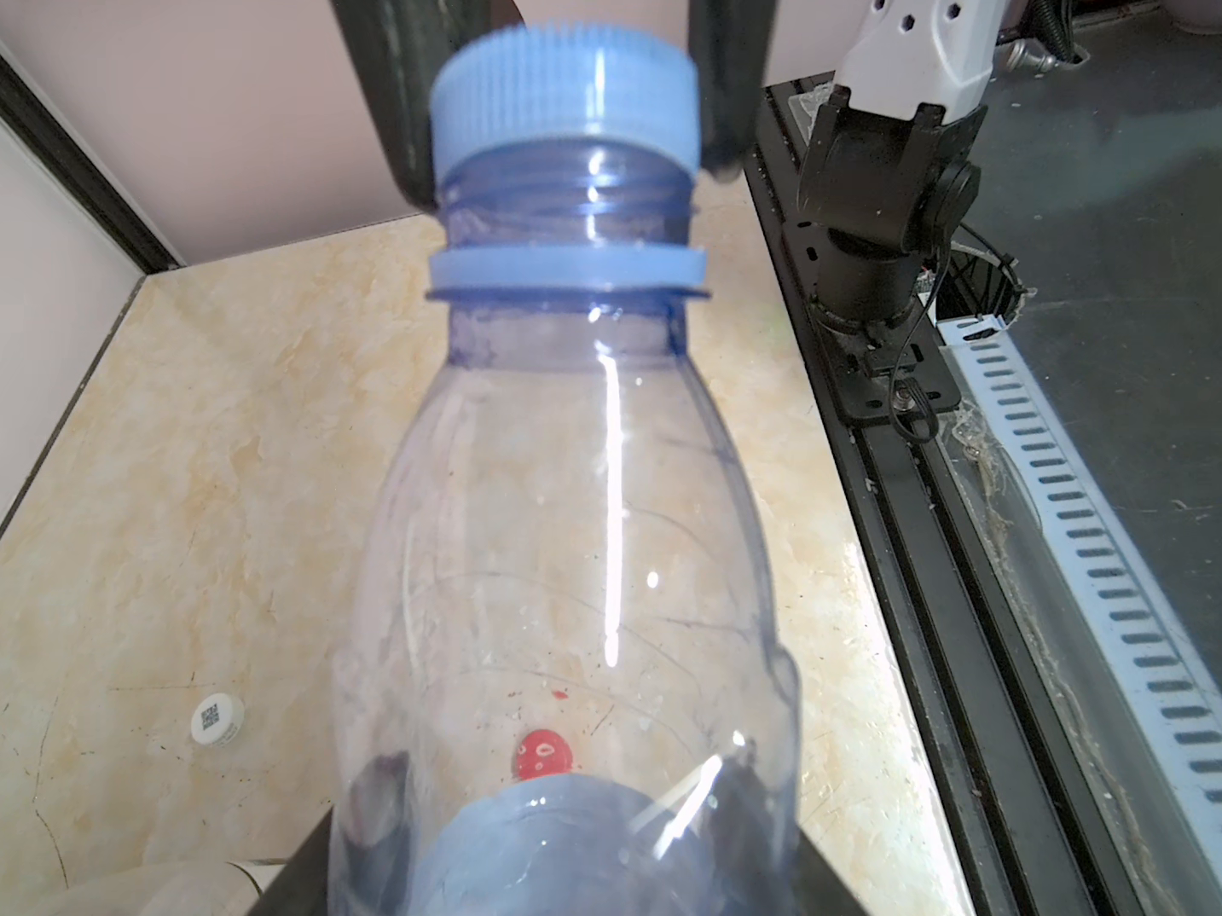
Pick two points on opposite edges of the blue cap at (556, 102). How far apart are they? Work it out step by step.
Physical size ~ 2.8 cm
Edge pixels: (430, 107), (698, 97)
Apparent size = sqrt((698 - 430)**2 + (107 - 97)**2) = 268 px
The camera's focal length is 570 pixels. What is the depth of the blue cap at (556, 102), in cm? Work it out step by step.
Depth = focal length * physical size / apparent size = 570 * 2.8 / 268 = 6.0 cm
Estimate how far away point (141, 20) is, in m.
0.563
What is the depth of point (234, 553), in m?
0.445
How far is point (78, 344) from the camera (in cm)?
64.8
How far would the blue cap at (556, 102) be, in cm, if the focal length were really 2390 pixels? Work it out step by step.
Depth = focal length * physical size / apparent size = 2390 * 2.8 / 268 = 25.0 cm
